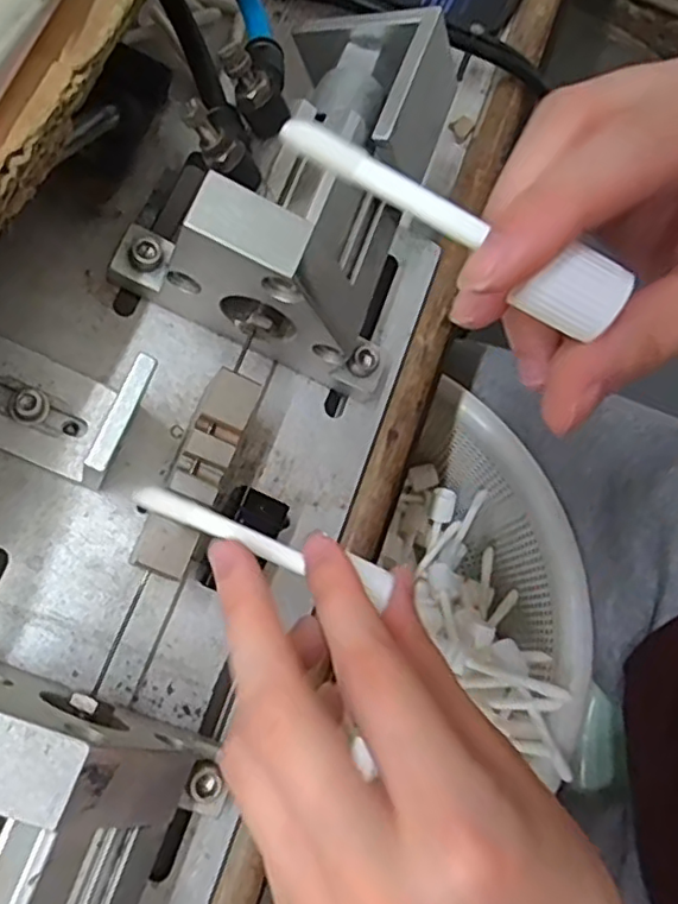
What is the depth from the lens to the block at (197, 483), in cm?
22.4
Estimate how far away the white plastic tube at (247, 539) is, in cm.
21.0
